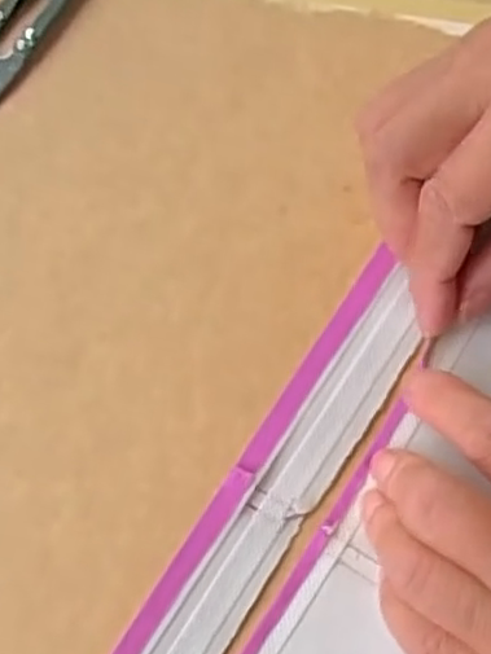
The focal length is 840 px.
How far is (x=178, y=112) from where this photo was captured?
0.32m

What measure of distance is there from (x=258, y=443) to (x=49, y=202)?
0.383 feet

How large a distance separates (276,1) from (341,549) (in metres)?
0.20

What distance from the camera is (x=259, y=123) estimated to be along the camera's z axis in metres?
0.32

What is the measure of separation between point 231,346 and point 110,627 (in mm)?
102

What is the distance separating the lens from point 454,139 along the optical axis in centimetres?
25.6

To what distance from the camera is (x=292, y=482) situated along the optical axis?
0.902ft

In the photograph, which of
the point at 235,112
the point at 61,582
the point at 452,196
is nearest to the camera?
the point at 452,196

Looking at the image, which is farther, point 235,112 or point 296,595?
point 235,112

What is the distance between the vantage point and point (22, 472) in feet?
0.94

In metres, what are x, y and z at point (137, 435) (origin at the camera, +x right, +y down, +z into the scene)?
(-0.037, 0.038, 0.287)

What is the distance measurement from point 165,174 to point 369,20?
9.6 cm

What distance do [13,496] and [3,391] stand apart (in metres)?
0.04

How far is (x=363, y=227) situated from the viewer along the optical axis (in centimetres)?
30.3

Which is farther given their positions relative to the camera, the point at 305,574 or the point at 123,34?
the point at 123,34

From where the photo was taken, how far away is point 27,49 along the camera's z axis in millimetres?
323

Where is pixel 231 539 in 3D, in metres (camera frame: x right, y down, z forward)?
(-0.005, 0.070, 0.271)

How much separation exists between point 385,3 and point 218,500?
0.634 ft

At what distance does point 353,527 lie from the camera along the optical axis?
0.27 metres

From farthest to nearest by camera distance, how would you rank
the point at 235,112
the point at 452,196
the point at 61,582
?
the point at 235,112, the point at 61,582, the point at 452,196

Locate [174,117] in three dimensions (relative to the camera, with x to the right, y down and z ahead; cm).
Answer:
(-2.6, -7.6, 31.8)

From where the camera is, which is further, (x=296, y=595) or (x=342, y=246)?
(x=342, y=246)

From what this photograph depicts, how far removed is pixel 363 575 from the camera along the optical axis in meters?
0.27
